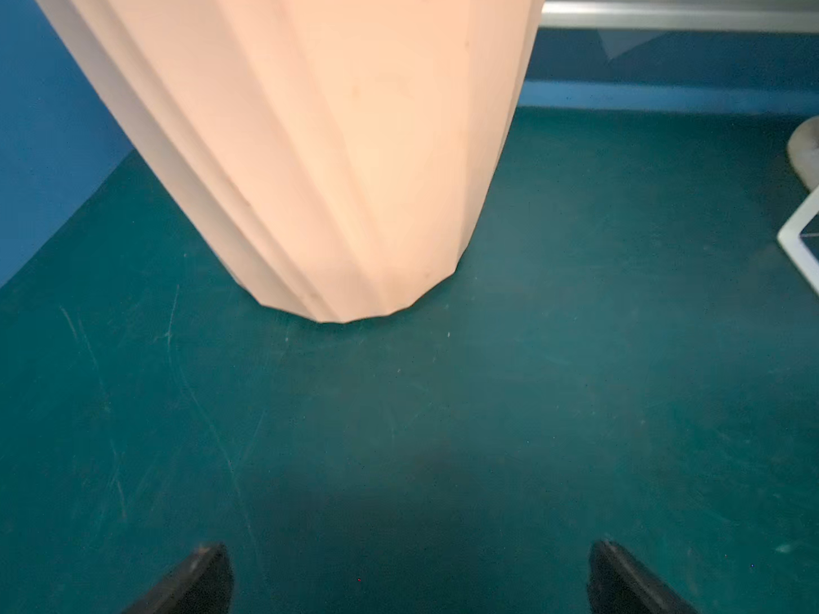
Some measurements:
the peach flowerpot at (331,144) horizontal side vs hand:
Left
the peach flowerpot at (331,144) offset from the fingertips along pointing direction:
48 mm
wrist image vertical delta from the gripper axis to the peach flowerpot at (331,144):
Up by 83 mm
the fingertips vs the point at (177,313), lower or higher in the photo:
Lower
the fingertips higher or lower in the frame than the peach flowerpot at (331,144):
Lower
